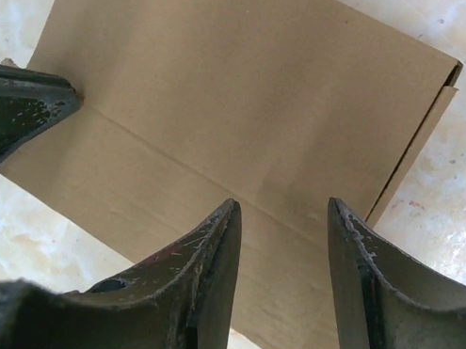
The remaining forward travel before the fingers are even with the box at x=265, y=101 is five centimetres.
